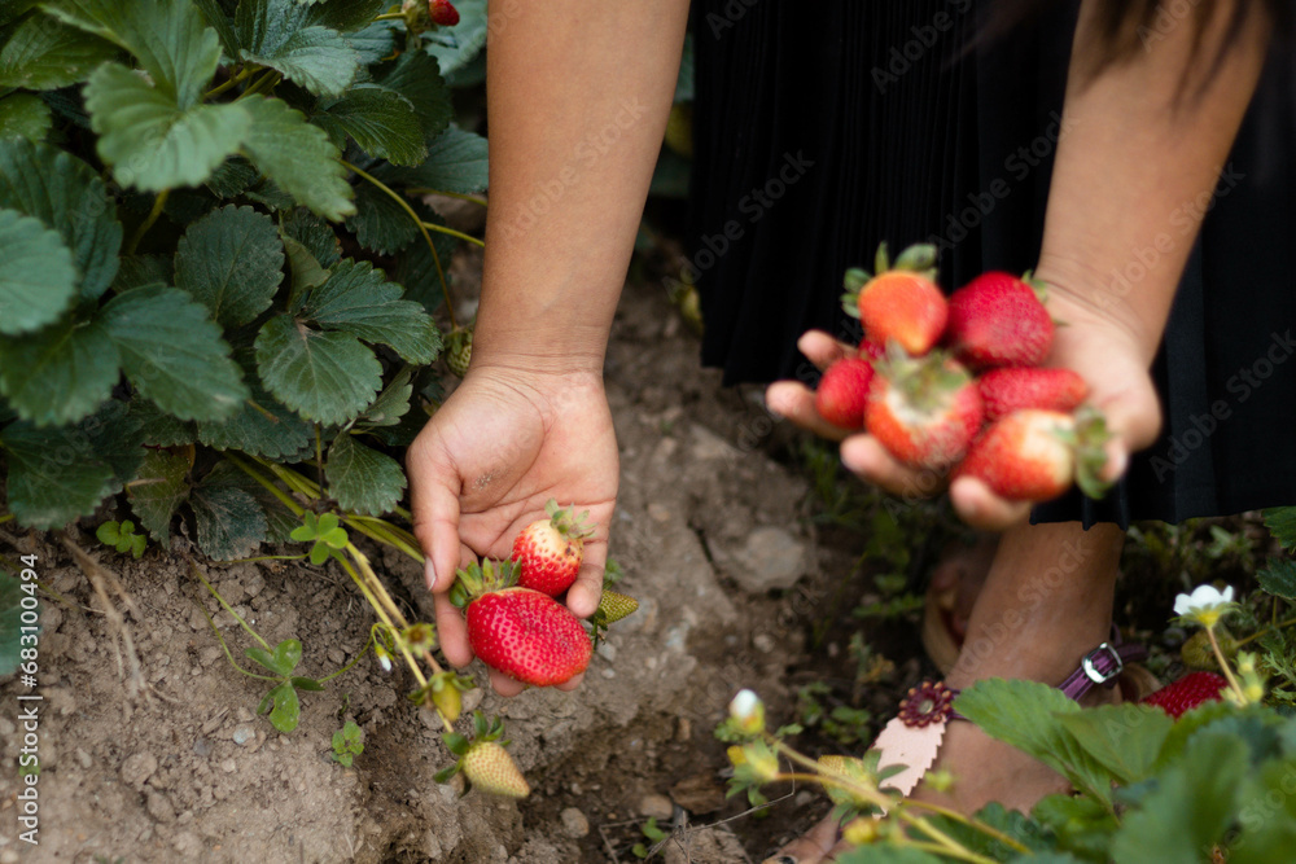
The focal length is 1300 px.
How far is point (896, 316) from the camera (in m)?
0.450
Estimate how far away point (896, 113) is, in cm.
62.4
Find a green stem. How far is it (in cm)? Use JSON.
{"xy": [420, 228], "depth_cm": 62.6}
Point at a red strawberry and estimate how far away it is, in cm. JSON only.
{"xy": [1040, 455], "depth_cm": 42.5}
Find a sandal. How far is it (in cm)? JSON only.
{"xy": [938, 710], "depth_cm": 62.2}
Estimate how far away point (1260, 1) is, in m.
0.480
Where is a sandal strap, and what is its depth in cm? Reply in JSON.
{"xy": [1095, 669], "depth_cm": 62.6}
